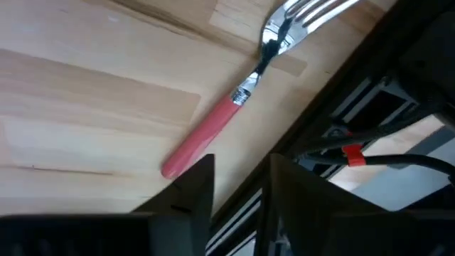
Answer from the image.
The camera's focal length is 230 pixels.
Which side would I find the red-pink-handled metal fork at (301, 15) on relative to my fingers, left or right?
Right
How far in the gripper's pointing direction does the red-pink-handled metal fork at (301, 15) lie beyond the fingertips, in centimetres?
3.9 centimetres
